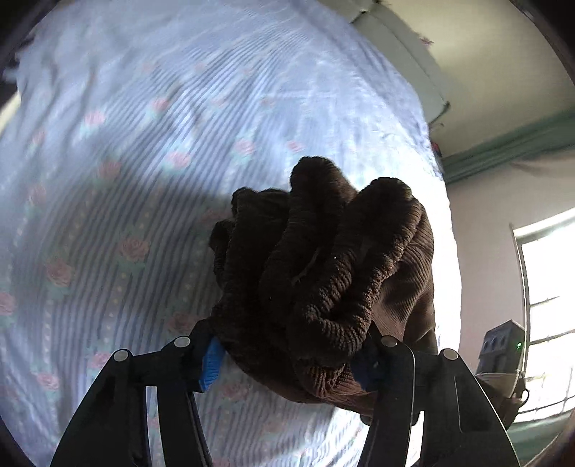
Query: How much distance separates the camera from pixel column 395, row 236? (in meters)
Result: 0.092 m
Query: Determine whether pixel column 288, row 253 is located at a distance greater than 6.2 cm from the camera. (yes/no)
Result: Yes
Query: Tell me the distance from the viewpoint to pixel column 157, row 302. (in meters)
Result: 0.143 m
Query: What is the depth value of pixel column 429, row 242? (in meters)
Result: 0.108 m
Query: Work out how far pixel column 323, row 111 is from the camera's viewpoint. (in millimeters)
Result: 327 mm
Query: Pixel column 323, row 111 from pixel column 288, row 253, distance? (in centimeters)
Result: 32.9 cm
